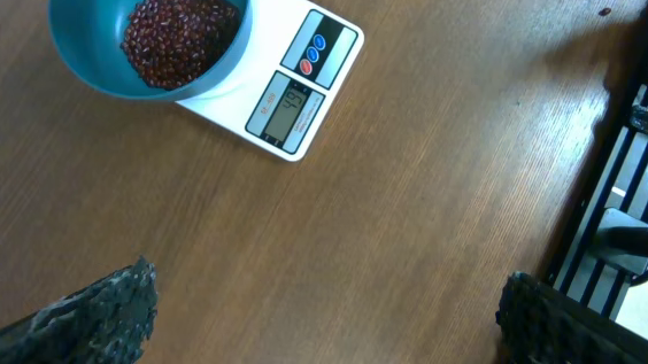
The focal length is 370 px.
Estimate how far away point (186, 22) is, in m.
0.355
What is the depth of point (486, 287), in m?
0.354
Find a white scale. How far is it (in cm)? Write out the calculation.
Position in the image: (280, 86)
Edge pixels: (237, 135), (308, 1)
Apparent size = √((308 - 237)² + (135 - 1)²) = 152 px
Physical size ≈ 15.4 cm
Depth = focal length × physical size / apparent size = 370 × 15.4 / 152 = 37.5 cm
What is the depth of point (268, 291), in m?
0.361
